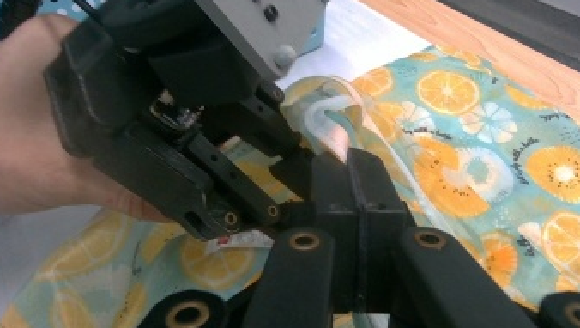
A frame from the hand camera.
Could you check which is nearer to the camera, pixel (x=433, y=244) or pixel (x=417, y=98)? pixel (x=433, y=244)
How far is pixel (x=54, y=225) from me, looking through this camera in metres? 0.267
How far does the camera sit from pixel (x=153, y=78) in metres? 0.131
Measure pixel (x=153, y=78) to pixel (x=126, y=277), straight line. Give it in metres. 0.143
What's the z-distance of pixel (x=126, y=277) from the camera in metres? 0.225
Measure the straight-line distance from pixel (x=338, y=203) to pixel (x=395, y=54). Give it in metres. 0.312
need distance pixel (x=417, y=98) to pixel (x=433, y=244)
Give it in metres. 0.258
